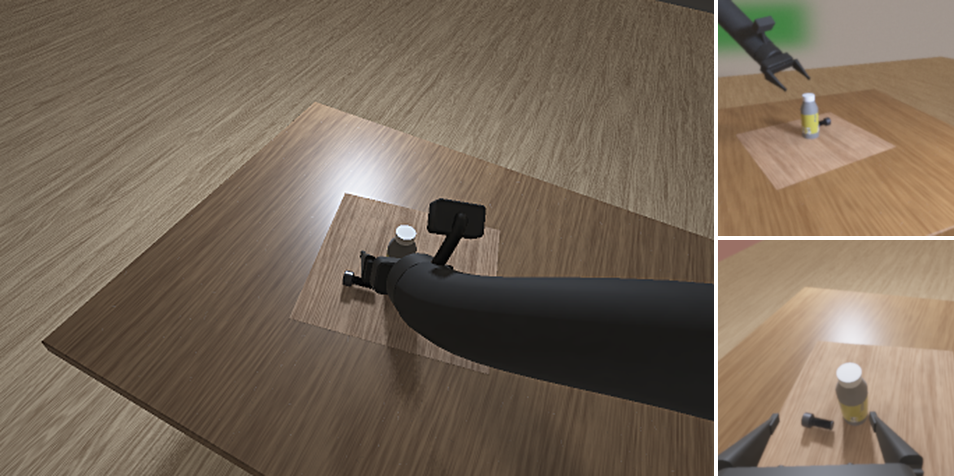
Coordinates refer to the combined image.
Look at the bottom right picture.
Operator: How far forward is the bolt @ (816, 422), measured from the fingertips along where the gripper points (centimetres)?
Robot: Looks like 10.1 centimetres.
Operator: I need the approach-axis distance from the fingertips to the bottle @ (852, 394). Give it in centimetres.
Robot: Approximately 5.5 centimetres.
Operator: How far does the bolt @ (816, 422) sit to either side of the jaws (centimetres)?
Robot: Should be 2.1 centimetres to the left.
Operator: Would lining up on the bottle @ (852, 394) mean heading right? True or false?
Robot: true
